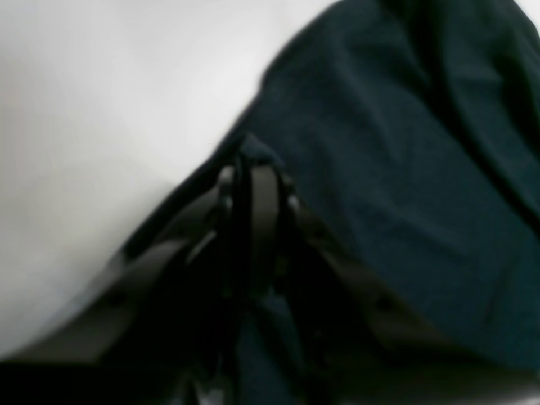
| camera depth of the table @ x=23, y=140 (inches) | 5.2 |
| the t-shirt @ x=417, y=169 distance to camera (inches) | 9.5 |
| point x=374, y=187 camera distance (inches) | 8.7 |
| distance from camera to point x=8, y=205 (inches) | 5.0 |
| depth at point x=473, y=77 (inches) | 11.1 |
